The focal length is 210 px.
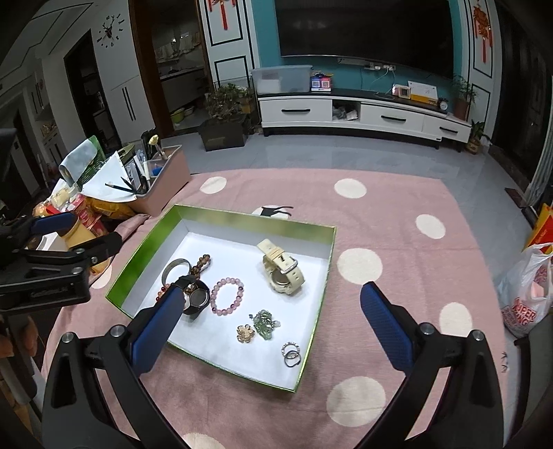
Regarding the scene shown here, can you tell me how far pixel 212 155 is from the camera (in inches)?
65.50

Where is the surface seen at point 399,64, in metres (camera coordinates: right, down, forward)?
(1.108, -1.414, 1.226)

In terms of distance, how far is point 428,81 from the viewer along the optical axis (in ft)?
4.127

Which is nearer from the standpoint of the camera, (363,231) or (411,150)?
(363,231)

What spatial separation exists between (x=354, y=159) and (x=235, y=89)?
1195 millimetres

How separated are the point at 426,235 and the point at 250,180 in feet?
1.330

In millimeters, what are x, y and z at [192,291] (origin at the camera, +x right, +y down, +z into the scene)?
(-124, 102, 296)

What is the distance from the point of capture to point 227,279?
0.309 metres

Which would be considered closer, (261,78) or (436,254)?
(436,254)

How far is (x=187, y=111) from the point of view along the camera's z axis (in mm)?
2902

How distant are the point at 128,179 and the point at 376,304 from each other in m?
0.555

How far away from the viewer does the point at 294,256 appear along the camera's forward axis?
0.332 m

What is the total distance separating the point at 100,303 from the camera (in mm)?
286

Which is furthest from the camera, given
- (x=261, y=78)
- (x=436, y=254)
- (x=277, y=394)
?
(x=261, y=78)

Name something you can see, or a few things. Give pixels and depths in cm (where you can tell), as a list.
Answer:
- green jade pendant (266,323): 25.4 cm
- pink organizer (162,183): 45.0 cm
- gold flower brooch (245,333): 24.0 cm
- white plastic bag (528,293)
- black watch (197,298): 28.8 cm
- cream watch (281,267): 25.4 cm

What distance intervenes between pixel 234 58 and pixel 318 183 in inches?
72.83

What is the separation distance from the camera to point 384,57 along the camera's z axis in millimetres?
1223

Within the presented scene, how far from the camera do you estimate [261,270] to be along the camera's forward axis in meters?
0.321
